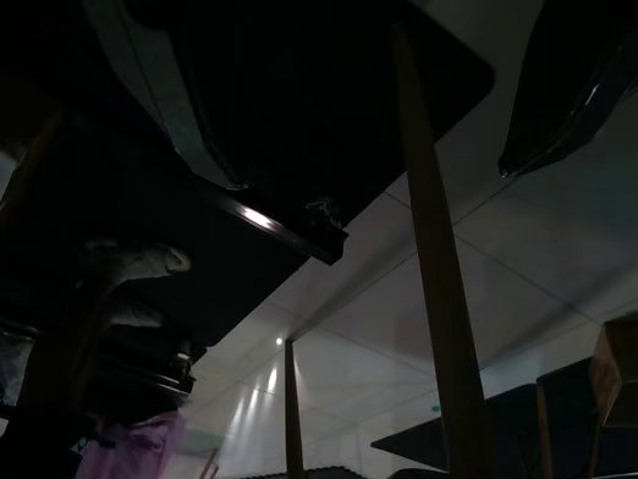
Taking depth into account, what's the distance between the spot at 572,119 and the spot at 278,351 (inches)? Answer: It comes to 62 in.
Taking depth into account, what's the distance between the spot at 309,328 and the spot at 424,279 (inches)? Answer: It comes to 37 in.
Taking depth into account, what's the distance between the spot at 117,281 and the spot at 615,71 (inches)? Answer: It comes to 51 in.
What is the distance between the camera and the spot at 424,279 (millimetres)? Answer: Its depth is about 579 mm.
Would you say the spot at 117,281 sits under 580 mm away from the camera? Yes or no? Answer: no
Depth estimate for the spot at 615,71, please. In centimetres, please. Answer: It's about 7 cm away.
